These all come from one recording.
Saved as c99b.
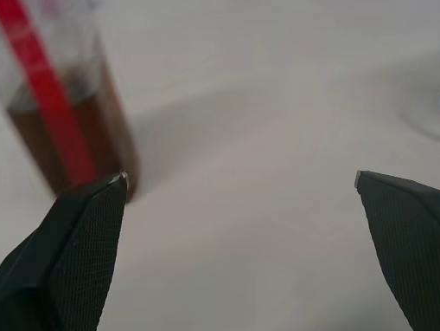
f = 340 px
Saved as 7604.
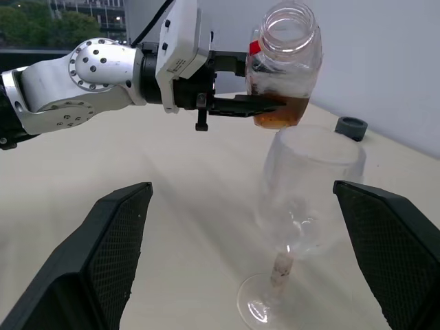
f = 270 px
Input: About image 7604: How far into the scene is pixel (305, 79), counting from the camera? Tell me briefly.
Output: 25.1 centimeters from the camera.
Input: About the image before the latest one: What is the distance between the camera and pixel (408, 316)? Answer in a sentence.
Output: It's roughly 7.9 centimeters from the lens.
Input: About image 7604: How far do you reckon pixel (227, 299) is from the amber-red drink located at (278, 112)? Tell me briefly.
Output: Roughly 19.8 centimeters.
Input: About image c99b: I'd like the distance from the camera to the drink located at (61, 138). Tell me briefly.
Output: Around 16.2 centimeters.
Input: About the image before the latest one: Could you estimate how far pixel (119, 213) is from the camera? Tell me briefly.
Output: Estimated at 9.4 centimeters.
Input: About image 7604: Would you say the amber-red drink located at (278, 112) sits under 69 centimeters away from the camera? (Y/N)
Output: Y
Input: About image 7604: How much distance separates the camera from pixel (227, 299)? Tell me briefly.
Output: 27.0 centimeters, roughly.
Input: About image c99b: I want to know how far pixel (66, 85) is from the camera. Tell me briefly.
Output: Depth: 15.0 centimeters.
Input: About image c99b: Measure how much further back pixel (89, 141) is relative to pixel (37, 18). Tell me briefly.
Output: 3.8 centimeters more distance.
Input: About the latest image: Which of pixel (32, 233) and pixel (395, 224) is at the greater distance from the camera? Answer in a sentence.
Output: Pixel (32, 233) is deeper.
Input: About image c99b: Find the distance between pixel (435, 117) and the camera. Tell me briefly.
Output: Somewhere near 23.1 centimeters.
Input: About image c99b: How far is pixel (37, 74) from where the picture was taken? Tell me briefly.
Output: 14.2 centimeters.
